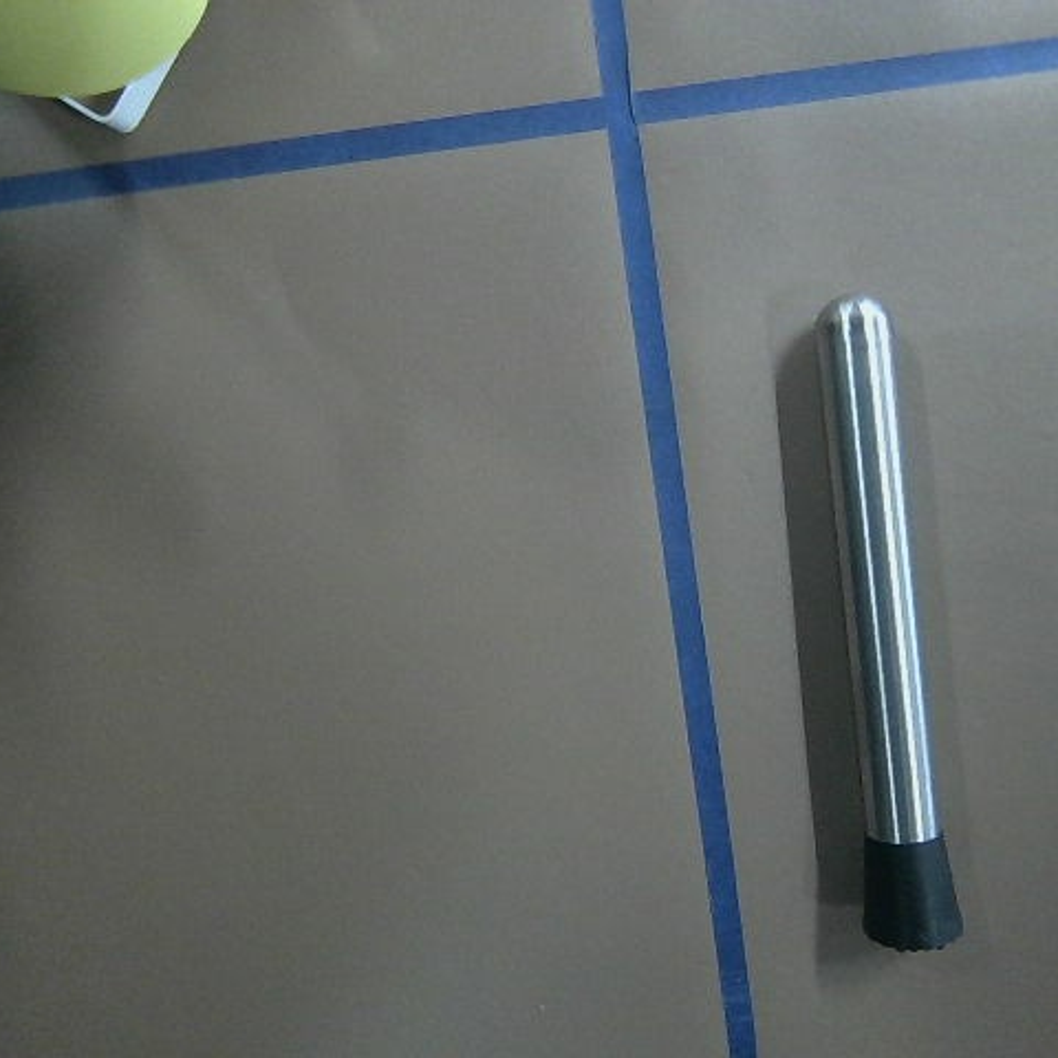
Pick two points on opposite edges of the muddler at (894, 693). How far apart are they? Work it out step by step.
Actual size ≈ 20.9 cm
Edge pixels: (865, 299), (914, 952)
Size in pixels = √((914 − 865)² + (952 − 299)²) = 655 px
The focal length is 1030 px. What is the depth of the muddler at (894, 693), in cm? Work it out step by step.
Distance from the camera = focal length × actual size / size in pixels = 1030 × 20.9 / 655 = 32.9 cm
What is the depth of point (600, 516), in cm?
33.6
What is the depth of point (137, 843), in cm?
34.3
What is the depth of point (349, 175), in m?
0.32
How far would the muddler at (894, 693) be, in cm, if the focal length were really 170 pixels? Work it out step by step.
Distance from the camera = focal length × actual size / size in pixels = 170 × 20.9 / 655 = 5.4 cm
